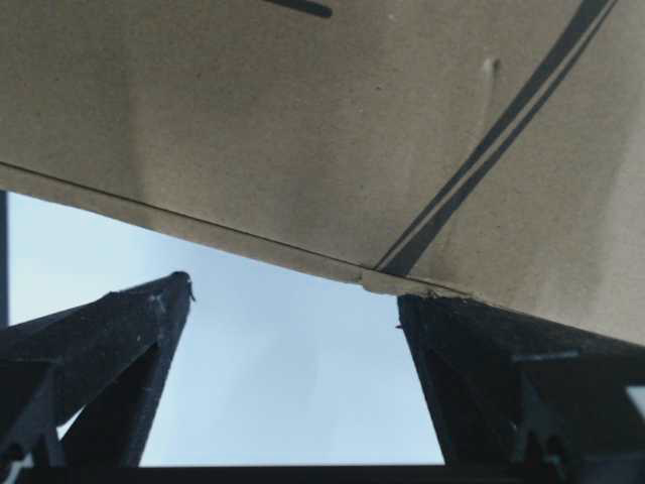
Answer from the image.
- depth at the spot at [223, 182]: 0.190 m.
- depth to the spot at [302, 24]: 0.176 m.
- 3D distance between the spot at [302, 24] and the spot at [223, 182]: 0.050 m.
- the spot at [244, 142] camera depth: 0.189 m.
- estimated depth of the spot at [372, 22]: 0.178 m.
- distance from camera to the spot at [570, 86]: 0.189 m.
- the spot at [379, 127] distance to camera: 0.192 m.
